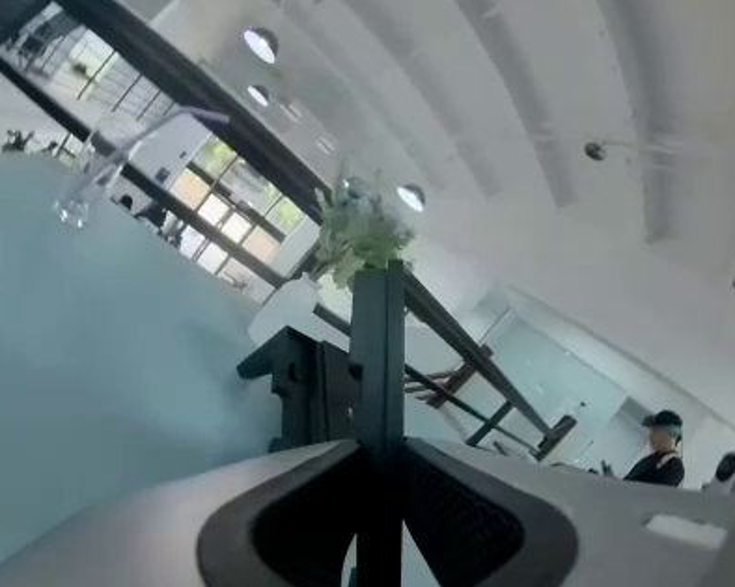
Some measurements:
[request] Next, the distance between the surface at x=413, y=58 and the handset @ x=377, y=360. Give it in m. No need to be exact.
[reply] 4.6
[request] What distance separates the handset @ x=377, y=360 from the camera? Give it in m. No need to be exact.
[reply] 0.1
[request] Check: the surface at x=603, y=299 nearer than 6.1m to camera?
[reply] yes
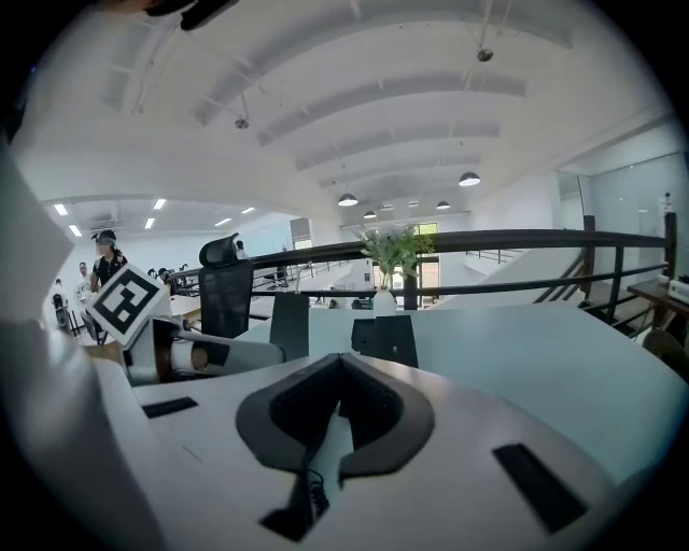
[request] Next, the distance between the surface at x=328, y=138 and the surface at x=409, y=334. Give it in m. No need to be exact.
[reply] 4.5
[request] What distance separates the surface at x=341, y=179 from the camera? Give it in m. No need to be exact.
[reply] 5.0
[request] Check: the surface at x=450, y=172 nearer than 2m to camera?
[reply] no
